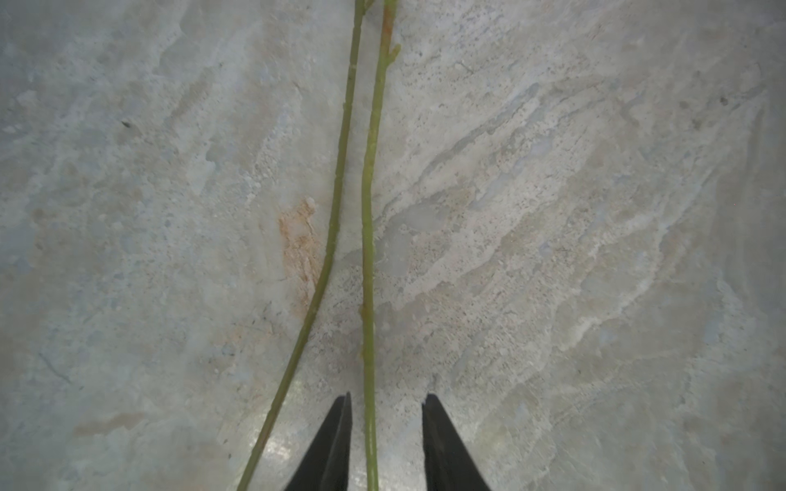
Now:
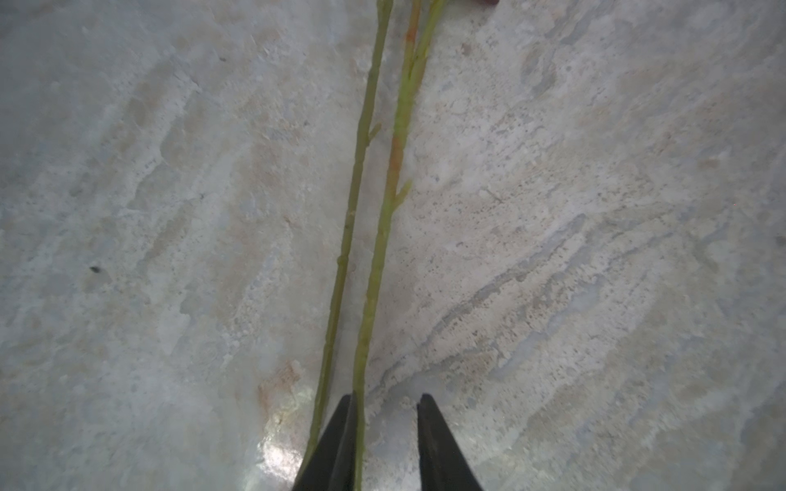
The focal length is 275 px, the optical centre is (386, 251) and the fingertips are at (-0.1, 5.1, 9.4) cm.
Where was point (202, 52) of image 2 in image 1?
out of view
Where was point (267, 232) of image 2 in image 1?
[280, 93]
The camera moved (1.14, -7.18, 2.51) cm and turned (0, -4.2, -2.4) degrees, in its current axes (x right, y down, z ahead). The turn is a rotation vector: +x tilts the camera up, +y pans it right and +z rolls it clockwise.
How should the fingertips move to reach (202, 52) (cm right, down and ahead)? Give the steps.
In image 1: out of view, so can't triangulate
Estimated depth ≈ 13.2 cm
Right of the camera ≈ -8.8 cm
Down from the camera ≈ -9.0 cm
From the fingertips = (right, down, depth) − fingertips = (-8.8, -9.0, 13.2) − (-0.1, 5.1, 9.4) = (-8.7, -14.1, 3.8) cm
Between the fingers? no
